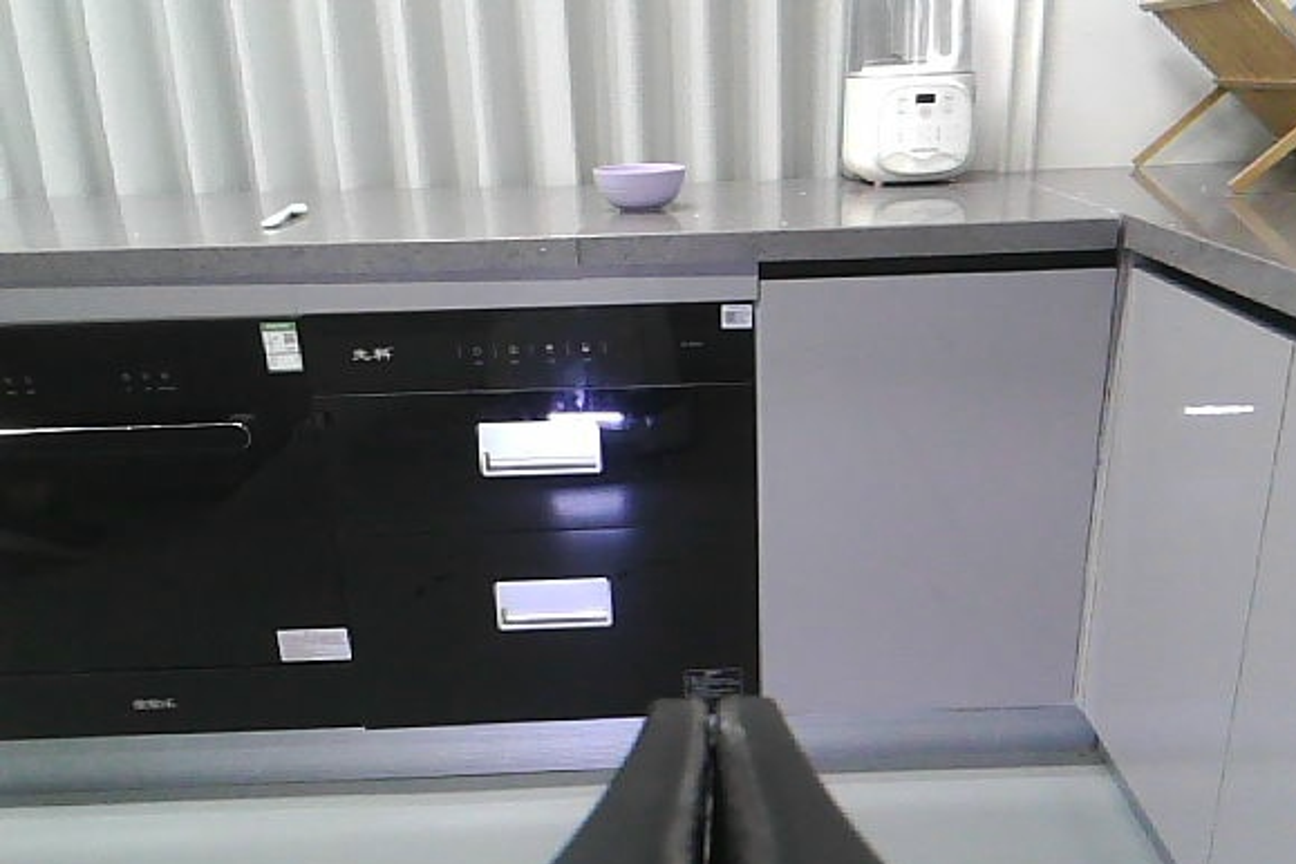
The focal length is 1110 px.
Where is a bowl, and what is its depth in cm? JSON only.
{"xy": [643, 184], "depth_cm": 157.9}
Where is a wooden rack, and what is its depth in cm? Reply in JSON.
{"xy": [1254, 77], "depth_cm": 170.2}
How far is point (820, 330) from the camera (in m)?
1.423
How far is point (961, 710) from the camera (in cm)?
166.7
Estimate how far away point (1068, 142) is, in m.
1.953
